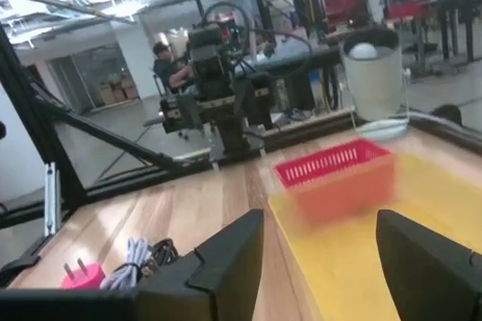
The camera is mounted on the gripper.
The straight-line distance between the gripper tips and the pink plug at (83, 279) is 12.2 in.
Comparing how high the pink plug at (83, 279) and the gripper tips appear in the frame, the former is lower.
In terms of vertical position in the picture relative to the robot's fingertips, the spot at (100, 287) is further down.
